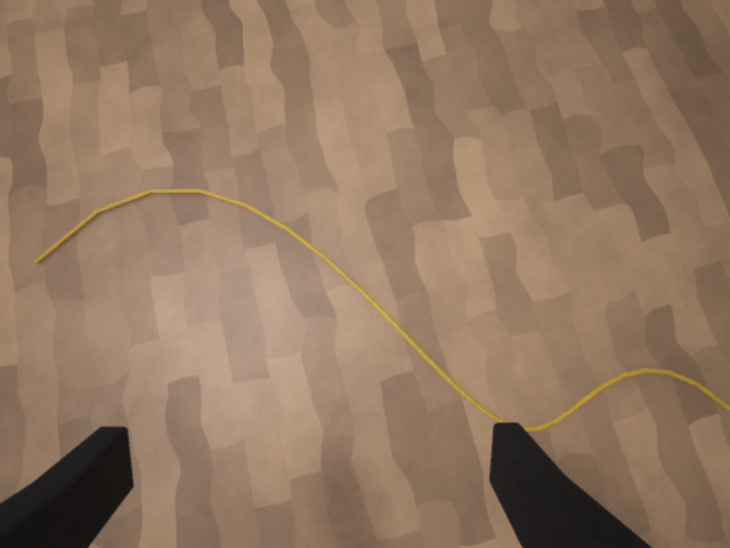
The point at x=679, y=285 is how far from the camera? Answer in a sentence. It's 293 mm away.
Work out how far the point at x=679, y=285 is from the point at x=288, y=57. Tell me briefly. Roughly 346 mm.
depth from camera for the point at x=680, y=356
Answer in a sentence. The camera is 281 mm from the point at x=680, y=356.
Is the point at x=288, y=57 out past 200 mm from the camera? Yep
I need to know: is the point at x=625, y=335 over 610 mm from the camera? Nope
